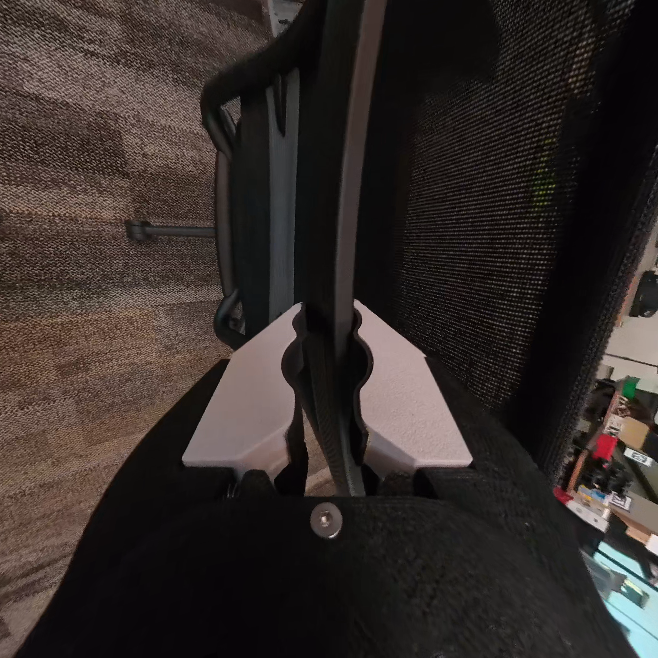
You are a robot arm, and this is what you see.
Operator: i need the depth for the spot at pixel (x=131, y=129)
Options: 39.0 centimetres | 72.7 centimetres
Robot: 72.7 centimetres
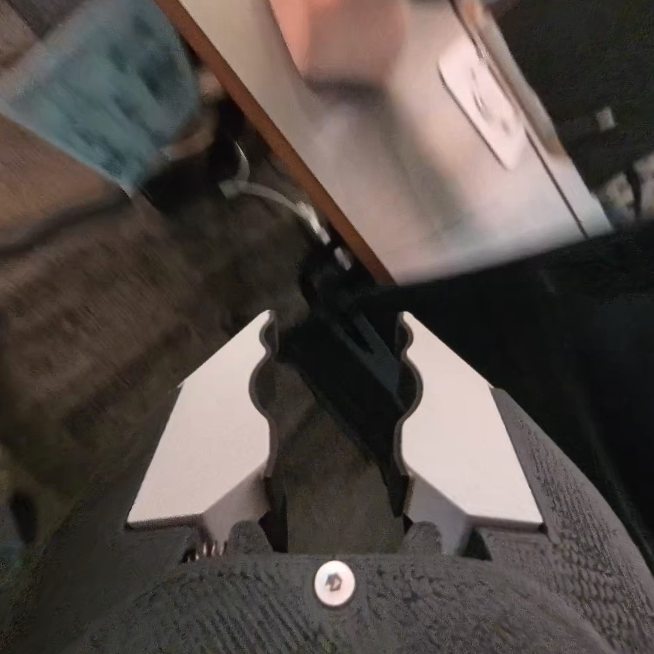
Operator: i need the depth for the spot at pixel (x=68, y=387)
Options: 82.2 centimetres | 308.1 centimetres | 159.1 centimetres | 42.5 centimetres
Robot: 82.2 centimetres
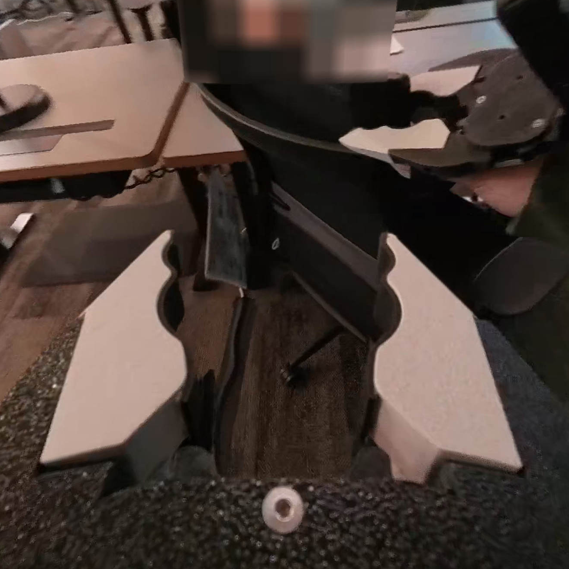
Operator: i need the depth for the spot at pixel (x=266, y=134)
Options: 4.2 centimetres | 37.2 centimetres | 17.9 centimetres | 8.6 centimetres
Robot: 37.2 centimetres
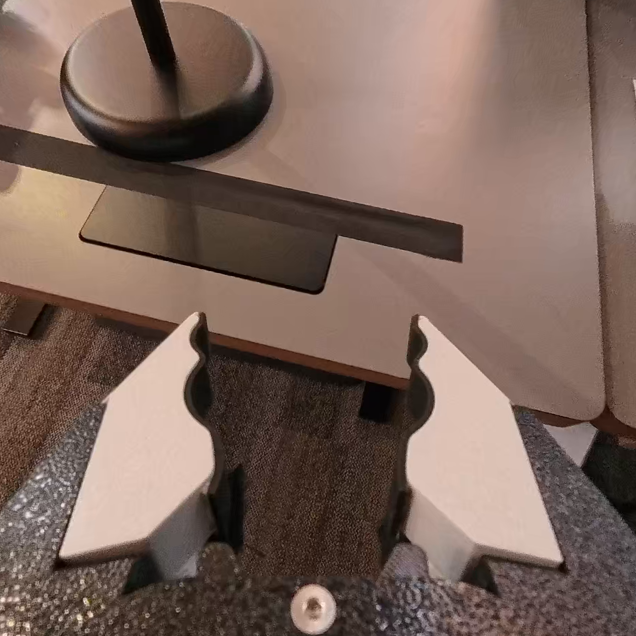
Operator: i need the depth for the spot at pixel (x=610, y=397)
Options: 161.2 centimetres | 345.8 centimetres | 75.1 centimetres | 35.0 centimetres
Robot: 35.0 centimetres
